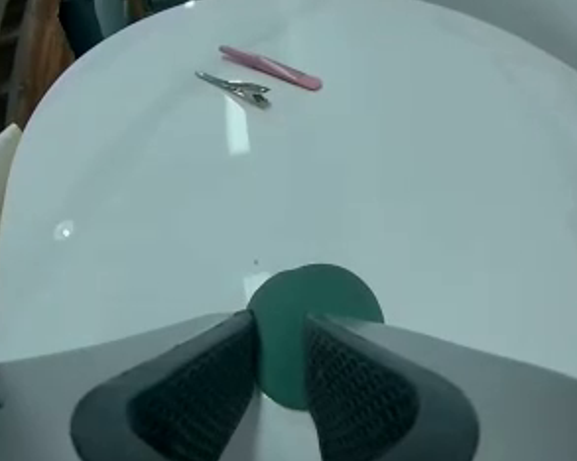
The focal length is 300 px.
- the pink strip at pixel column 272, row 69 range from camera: 22.1 cm
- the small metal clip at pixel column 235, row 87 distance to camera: 21.4 cm
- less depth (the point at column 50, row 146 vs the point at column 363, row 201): the point at column 363, row 201
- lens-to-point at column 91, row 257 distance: 14.3 cm
